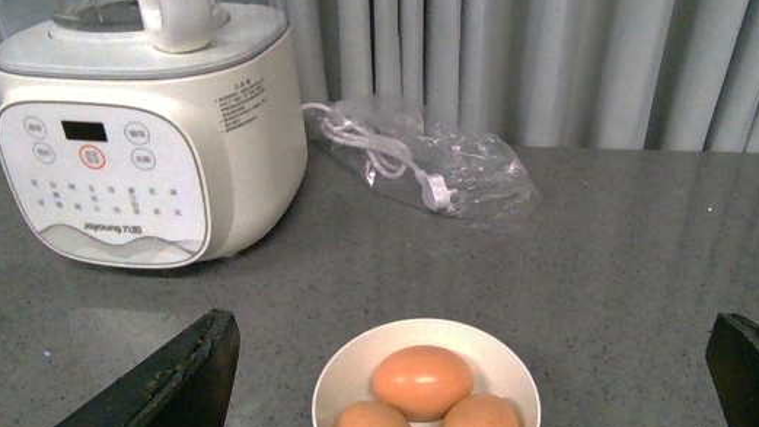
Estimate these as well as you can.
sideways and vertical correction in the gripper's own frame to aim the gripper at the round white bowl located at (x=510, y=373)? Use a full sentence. The alignment correction needed for the round white bowl located at (x=510, y=373) in the gripper's own frame is 44 millimeters to the right and 177 millimeters down.
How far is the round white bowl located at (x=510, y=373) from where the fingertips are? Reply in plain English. Straight-line range from the fingertips to the round white bowl located at (x=510, y=373): 240 millimeters.
